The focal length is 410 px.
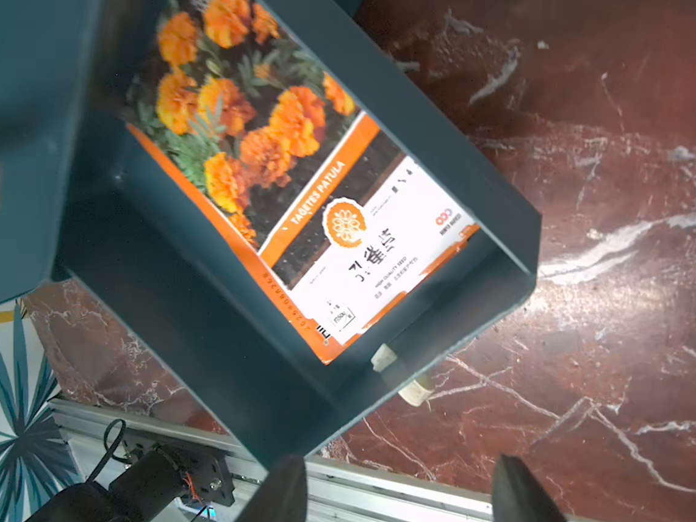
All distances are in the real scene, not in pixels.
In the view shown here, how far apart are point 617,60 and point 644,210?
0.074 metres

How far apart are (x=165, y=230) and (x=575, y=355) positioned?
27.5 centimetres

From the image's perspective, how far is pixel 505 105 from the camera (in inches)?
8.75

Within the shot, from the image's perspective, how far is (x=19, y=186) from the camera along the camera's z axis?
0.570 feet

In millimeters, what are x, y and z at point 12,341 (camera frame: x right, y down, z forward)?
(-517, 116, 715)

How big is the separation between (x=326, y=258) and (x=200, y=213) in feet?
0.324

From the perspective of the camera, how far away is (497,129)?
22.9cm

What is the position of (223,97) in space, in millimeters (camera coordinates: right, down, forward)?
(-60, -75, 208)

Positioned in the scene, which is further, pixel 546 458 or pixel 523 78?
pixel 546 458

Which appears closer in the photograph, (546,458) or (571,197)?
(571,197)

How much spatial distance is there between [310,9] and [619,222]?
18.6 centimetres

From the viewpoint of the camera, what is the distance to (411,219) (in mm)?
185

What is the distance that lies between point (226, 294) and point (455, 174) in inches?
7.57

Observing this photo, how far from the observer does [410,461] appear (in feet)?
1.171

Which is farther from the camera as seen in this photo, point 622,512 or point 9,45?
point 622,512

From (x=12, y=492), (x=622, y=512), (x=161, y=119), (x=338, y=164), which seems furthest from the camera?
(x=12, y=492)

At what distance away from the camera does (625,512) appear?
266 mm

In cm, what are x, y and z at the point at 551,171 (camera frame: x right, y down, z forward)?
(11.6, -4.8, 22.0)

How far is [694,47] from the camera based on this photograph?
0.170 m

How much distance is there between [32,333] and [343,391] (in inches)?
27.16

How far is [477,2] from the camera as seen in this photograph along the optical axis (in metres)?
0.212

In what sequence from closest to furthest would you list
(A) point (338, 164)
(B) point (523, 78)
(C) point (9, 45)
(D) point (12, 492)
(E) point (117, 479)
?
1. (C) point (9, 45)
2. (A) point (338, 164)
3. (B) point (523, 78)
4. (E) point (117, 479)
5. (D) point (12, 492)

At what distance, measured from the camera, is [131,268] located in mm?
267
